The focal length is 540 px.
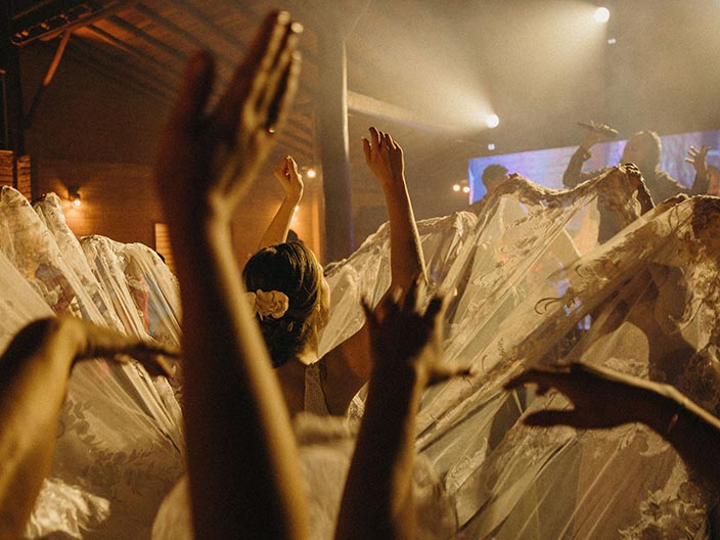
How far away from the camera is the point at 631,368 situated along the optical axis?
1.41 meters

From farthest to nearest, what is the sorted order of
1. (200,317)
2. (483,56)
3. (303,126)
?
(303,126), (483,56), (200,317)

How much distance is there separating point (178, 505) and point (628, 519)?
1017 millimetres

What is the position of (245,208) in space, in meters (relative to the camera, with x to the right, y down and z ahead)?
(-2.21, -1.19, 10.17)

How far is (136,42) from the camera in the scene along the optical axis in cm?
792

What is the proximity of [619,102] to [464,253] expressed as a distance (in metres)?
6.25

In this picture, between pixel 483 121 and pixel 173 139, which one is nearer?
pixel 173 139

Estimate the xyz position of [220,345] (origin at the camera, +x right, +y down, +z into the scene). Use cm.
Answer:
(-13, 7, 50)

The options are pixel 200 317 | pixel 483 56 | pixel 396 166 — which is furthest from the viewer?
pixel 483 56

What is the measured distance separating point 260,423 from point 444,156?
34.1 feet

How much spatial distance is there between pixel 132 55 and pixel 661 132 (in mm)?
7582

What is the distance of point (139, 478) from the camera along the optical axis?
1142 millimetres

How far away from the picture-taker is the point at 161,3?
22.5 ft

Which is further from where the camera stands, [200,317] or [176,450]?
[176,450]

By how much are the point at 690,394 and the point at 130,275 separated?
189 centimetres

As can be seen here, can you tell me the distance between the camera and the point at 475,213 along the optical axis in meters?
2.20

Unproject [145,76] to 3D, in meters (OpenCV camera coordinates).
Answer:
(-3.58, -3.23, 8.73)

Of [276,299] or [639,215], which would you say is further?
[639,215]

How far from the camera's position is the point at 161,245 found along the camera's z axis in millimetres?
8980

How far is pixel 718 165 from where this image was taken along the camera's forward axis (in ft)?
19.9

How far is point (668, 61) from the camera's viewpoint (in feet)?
21.5

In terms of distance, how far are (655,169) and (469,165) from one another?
514 centimetres

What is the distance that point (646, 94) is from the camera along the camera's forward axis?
6.79 metres
